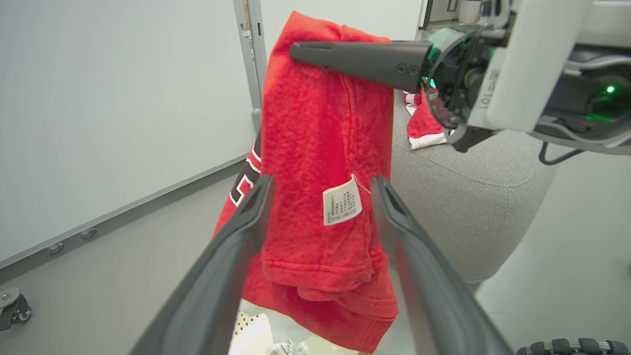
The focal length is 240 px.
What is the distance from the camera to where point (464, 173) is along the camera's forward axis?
41.3cm

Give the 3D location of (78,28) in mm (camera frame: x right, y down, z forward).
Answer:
(-501, -297, 476)

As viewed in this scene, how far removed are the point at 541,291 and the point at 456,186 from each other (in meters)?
0.44

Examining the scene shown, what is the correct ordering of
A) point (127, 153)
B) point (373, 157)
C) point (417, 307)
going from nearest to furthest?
point (417, 307), point (373, 157), point (127, 153)

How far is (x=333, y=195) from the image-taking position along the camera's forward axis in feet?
0.49

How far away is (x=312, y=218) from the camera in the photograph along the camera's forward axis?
157 millimetres

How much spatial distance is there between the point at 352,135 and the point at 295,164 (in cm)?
4.0

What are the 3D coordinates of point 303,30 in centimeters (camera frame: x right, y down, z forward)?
(-0.7, -8.5, 14.7)

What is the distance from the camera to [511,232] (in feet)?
1.31

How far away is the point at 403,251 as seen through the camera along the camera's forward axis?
0.08 m

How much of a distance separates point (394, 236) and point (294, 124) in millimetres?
93

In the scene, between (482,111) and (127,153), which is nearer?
(482,111)

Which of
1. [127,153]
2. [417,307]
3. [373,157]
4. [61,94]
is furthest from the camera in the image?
[127,153]

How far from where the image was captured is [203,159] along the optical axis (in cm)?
80.7

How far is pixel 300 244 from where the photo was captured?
159 millimetres

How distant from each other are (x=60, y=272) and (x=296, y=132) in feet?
2.85

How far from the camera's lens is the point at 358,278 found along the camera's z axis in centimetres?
15.8

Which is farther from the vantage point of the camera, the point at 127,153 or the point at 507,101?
the point at 127,153

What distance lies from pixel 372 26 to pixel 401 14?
0.724 ft

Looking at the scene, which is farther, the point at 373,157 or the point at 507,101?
the point at 373,157

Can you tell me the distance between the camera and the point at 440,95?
12.7 cm

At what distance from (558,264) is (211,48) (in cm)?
113.0

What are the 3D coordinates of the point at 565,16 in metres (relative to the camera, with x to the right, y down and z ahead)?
(0.090, -0.055, 0.081)
